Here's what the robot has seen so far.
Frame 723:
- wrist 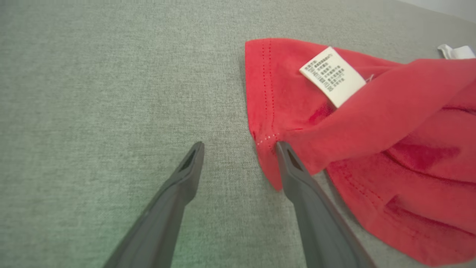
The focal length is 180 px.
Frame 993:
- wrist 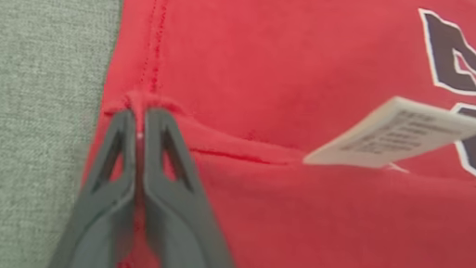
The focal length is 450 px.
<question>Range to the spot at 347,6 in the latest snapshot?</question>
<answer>228 mm</answer>
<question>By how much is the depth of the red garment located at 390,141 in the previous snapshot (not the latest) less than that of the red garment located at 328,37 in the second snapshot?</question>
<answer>113 mm</answer>
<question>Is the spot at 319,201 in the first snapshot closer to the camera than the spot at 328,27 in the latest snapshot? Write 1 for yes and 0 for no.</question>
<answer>1</answer>
